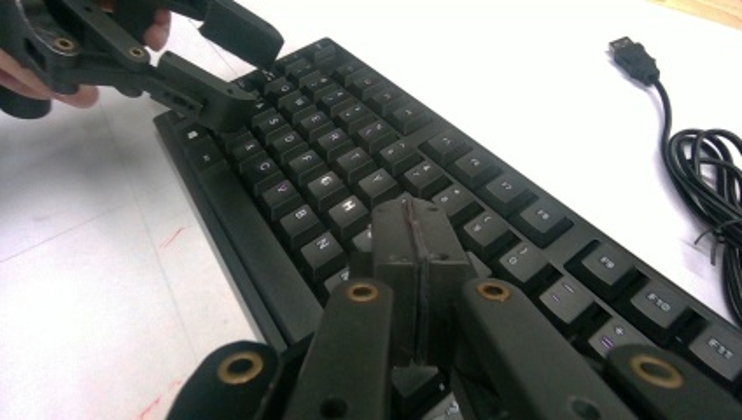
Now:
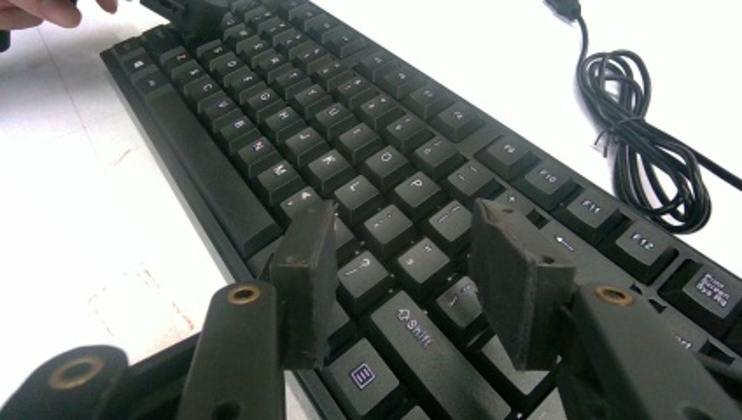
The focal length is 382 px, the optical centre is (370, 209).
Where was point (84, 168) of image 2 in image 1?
[136, 249]
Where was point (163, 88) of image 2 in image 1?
[218, 165]
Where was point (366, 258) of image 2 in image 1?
[454, 401]
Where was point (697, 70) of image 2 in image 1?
out of view
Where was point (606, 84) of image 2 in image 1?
[701, 169]
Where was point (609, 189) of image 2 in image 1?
[720, 303]
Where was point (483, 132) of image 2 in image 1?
[572, 235]
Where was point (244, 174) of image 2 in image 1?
[307, 275]
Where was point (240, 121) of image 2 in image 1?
[301, 211]
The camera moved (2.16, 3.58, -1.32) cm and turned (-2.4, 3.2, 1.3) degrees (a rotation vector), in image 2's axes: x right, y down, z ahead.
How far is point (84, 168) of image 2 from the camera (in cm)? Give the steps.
Same point in image 1: (136, 249)
Lens distortion: small
Corrected for the turn = (136, 249) rotated by (2.4, -3.2, -1.3) degrees = (107, 240)
Disparity in y = 240 - 168 = 72 px
Pixels from centre = 240 - 209 = 31 px
Depth = (focal length * move down - pixels from centre * move ahead) / disparity = (382 * 3.58 - 31 * (-1.32)) / 72 = (1367.56 - (-40.92)) / 72 = 1408.48 / 72 = 19.6 cm
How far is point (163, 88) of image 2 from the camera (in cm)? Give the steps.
Same point in image 1: (218, 165)
Lens distortion: small
Corrected for the turn = (218, 165) rotated by (2.4, -3.2, -1.3) degrees = (191, 151)
Disparity in y = 151 - 88 = 63 px
Pixels from centre = 151 - 209 = -58 px
Depth = (focal length * move down - pixels from centre * move ahead) / disparity = (382 * 3.58 - (-58) * (-1.32)) / 63 = (1367.56 - 76.56) / 63 = 1291 / 63 = 20.5 cm
